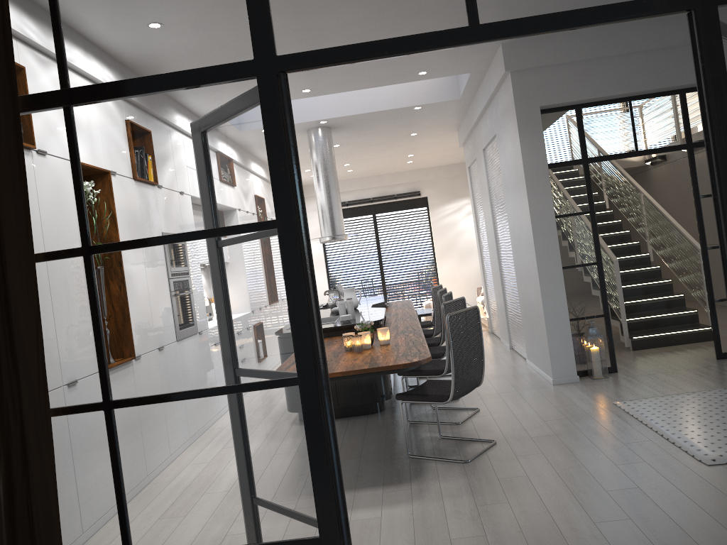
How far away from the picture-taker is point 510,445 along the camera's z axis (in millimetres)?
4496

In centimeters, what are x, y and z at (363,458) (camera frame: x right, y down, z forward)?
(0, 150, 465)

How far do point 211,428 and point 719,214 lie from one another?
5.77 feet

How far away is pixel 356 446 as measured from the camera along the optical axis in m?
4.98

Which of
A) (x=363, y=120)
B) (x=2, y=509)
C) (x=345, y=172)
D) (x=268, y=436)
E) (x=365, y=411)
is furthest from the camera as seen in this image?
(x=345, y=172)

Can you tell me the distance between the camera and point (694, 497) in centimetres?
327

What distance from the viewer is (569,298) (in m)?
6.29

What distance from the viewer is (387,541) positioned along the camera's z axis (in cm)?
325

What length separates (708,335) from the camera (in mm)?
7155

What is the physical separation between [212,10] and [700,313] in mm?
9170

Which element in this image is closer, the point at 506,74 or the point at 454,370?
the point at 454,370

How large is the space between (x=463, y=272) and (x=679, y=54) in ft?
28.8

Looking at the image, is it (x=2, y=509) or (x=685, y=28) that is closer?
(x=2, y=509)

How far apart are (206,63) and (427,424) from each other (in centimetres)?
402

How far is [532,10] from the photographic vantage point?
6.56 feet

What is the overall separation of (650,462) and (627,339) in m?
3.69

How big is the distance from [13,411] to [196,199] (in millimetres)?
812

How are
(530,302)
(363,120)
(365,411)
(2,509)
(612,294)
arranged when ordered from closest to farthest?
(2,509), (365,411), (530,302), (612,294), (363,120)

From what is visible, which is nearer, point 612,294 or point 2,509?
point 2,509

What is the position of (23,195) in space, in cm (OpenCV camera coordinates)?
(-92, -16, 170)

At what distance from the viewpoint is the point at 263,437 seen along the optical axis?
2.05 meters

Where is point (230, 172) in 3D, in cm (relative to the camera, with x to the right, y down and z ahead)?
(-43, -27, 205)

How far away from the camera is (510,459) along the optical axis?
4208 millimetres
